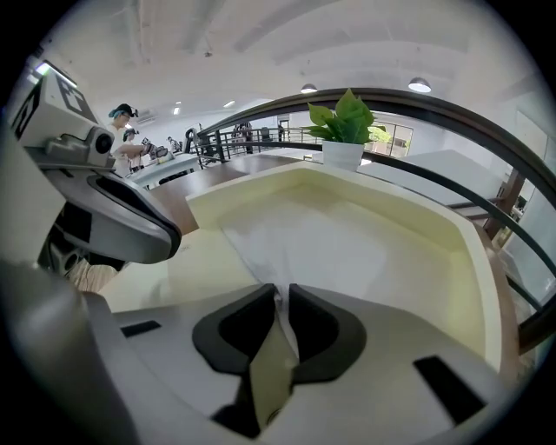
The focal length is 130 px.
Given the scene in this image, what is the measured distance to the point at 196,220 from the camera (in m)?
0.170

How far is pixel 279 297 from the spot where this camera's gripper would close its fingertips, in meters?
0.018

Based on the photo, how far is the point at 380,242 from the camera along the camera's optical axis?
0.463ft

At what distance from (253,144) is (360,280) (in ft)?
3.396

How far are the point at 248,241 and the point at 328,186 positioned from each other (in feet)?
0.526

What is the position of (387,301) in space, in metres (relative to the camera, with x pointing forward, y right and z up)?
(0.099, 0.109, -0.082)

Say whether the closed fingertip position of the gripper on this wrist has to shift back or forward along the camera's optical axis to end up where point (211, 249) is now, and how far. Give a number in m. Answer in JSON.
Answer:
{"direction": "forward", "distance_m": 0.041}

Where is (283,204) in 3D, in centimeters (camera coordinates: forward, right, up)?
(19.5, 0.4, 2.5)

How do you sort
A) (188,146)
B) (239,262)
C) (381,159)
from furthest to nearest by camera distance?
(188,146), (381,159), (239,262)

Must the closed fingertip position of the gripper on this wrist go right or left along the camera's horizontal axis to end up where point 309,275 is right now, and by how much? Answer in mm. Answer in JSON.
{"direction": "right", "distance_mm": 36}

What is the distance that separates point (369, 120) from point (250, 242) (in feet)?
1.016

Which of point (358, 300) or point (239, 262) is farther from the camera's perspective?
point (239, 262)

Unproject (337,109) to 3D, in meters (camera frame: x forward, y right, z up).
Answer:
(0.228, 0.127, 0.249)

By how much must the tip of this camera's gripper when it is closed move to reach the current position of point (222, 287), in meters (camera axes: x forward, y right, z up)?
(0.013, -0.052, -0.014)

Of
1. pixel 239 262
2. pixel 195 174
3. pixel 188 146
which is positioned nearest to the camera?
pixel 239 262

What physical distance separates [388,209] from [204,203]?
0.259 meters

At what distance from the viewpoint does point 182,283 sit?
0.394 ft

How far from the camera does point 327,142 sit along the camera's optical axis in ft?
0.860

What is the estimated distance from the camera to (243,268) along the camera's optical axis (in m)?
0.132

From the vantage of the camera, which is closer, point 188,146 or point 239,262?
point 239,262

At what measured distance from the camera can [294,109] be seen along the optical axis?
1.616 feet

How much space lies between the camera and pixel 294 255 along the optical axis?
13.8cm

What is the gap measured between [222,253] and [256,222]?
0.185 feet

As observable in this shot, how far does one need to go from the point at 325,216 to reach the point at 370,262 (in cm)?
8.0

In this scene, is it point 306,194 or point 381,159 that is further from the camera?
point 381,159

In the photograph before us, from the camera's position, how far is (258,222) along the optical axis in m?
0.170

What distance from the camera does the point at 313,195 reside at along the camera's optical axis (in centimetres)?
21.6
